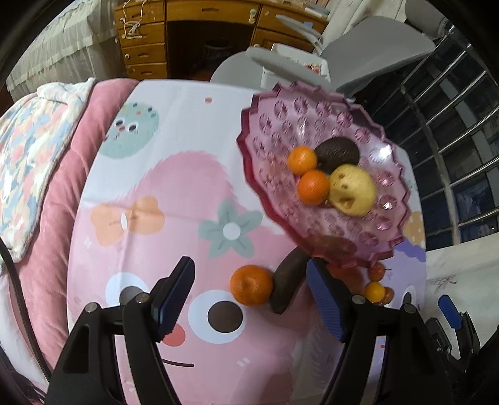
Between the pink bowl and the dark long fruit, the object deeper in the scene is the pink bowl.
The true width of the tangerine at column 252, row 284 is 45 mm.
